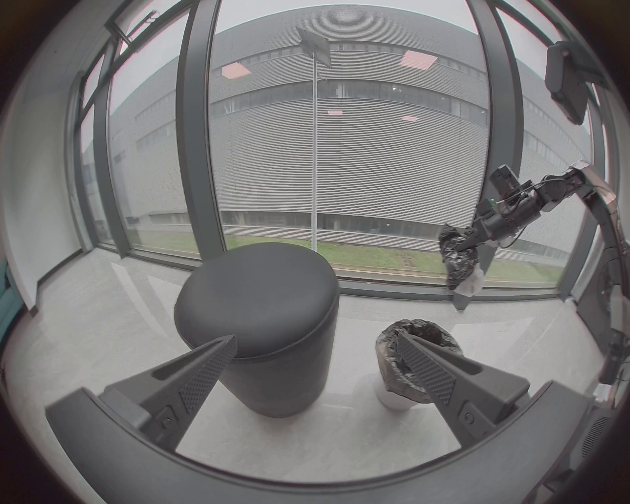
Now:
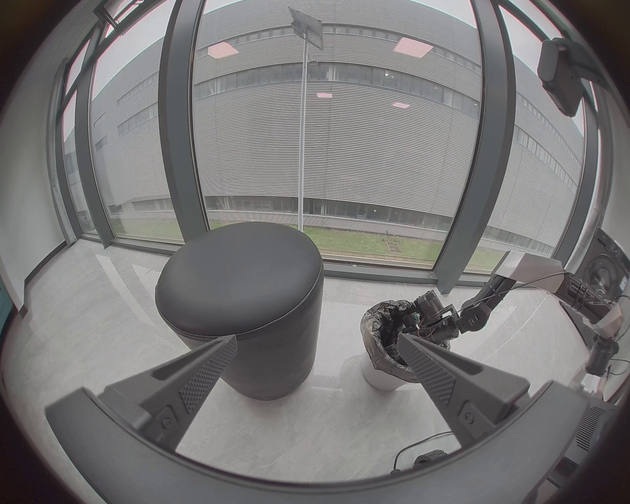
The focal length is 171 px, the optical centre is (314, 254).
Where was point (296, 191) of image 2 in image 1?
[309, 206]
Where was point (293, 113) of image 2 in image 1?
[305, 130]
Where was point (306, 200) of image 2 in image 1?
[319, 215]
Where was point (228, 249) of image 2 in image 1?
[245, 270]
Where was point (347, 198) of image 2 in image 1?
[360, 212]
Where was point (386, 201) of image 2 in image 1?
[399, 215]
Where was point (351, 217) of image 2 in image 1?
[364, 232]
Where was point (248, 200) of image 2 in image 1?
[263, 217]
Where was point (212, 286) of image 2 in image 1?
[229, 308]
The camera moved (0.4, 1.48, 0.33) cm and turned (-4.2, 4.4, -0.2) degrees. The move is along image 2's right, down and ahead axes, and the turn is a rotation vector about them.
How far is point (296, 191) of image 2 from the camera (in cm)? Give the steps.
Same point in image 1: (309, 206)
Lens distortion: small
Corrected for the turn = (309, 206) rotated by (4.2, -4.4, 0.2) degrees = (296, 192)
Parallax in y = 192 - 191 = 1 px, too small to triangulate
Depth: about 70.5 cm
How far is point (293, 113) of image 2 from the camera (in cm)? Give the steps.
Same point in image 1: (305, 130)
Lens distortion: too large to triangulate
Depth: about 52.7 cm
